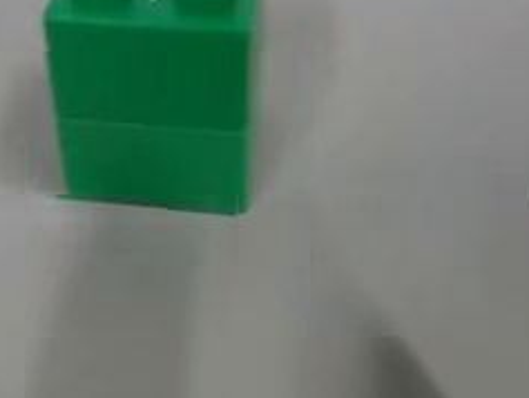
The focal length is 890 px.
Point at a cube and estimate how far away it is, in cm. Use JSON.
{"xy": [157, 59], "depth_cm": 13.2}
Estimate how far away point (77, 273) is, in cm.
14.2
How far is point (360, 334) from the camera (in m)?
0.131
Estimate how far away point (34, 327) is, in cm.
13.4
